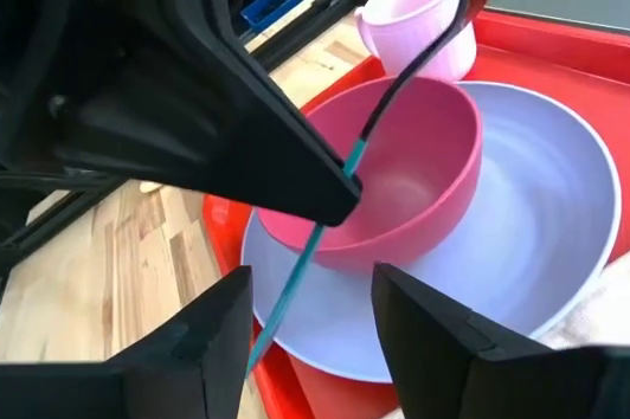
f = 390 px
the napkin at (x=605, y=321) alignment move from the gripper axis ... Right by 153 mm, down by 60 mm.
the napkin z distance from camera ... 189 mm.
